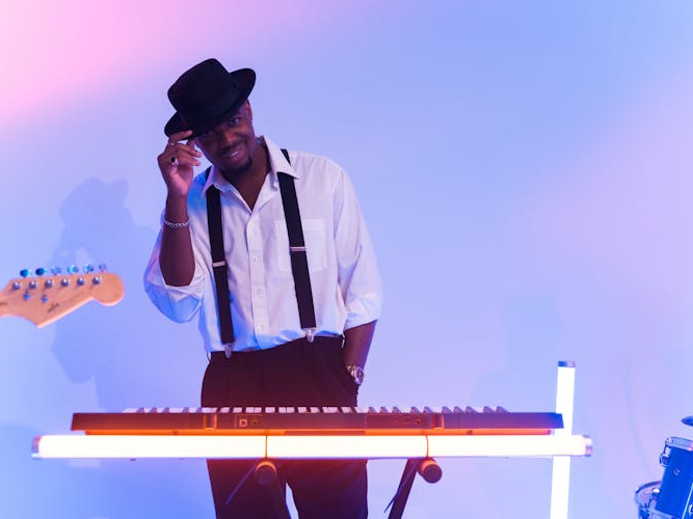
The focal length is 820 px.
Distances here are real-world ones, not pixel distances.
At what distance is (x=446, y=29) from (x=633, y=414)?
210cm

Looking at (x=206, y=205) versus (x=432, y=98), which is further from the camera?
(x=432, y=98)

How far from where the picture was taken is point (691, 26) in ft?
13.3

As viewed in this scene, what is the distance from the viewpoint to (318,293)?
268cm

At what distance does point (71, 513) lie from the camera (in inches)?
145

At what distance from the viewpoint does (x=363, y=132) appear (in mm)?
3830

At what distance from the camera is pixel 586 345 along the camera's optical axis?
400cm

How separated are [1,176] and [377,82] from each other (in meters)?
1.75

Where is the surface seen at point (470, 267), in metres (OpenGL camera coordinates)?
(0.59, -0.04, -3.91)

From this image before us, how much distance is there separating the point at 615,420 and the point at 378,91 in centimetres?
199

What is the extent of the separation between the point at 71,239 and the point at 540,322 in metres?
2.23

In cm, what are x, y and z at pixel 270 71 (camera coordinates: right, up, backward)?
(-35, 87, -376)

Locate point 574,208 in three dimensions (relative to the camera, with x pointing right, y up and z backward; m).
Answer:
(1.11, 0.25, -3.99)

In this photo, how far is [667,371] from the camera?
407 cm

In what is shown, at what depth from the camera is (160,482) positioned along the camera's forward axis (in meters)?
3.75

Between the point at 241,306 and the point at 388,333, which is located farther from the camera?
the point at 388,333

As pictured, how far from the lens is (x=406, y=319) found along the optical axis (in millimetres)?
3866

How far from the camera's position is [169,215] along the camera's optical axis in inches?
97.2

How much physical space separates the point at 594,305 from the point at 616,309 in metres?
0.11

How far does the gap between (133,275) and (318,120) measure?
110 centimetres

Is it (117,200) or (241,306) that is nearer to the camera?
(241,306)
